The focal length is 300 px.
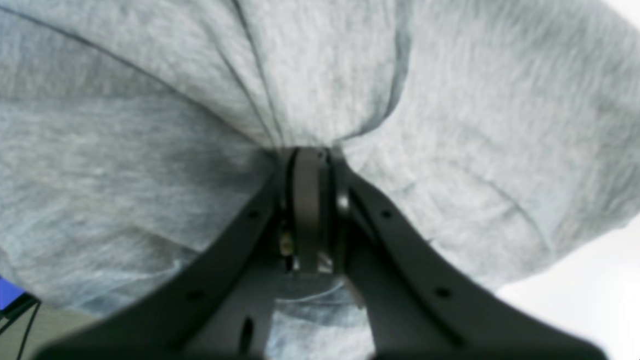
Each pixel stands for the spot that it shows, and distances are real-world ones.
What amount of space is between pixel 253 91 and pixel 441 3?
82 mm

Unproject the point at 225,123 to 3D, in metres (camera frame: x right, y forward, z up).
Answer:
(-0.040, 0.129, 0.024)

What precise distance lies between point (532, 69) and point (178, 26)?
0.146m

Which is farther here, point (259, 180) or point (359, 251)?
point (259, 180)

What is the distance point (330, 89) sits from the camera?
0.413ft

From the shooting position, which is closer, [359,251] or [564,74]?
[359,251]

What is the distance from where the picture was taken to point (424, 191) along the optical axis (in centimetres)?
14.4

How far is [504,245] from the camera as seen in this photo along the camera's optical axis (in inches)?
5.69

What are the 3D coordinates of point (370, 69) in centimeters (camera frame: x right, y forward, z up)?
(2.1, 12.5, 4.5)

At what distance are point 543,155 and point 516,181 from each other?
17mm

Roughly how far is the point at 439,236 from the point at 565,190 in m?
0.063

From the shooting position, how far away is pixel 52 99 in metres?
0.116

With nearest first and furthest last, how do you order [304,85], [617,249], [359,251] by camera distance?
1. [359,251]
2. [304,85]
3. [617,249]

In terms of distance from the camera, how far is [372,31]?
0.120 metres

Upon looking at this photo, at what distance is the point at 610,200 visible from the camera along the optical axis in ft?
0.450

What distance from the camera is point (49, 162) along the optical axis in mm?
122

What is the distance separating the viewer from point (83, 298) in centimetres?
13.0

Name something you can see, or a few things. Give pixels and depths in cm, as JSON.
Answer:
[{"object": "T-shirt", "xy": [133, 151], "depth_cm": 12.6}]
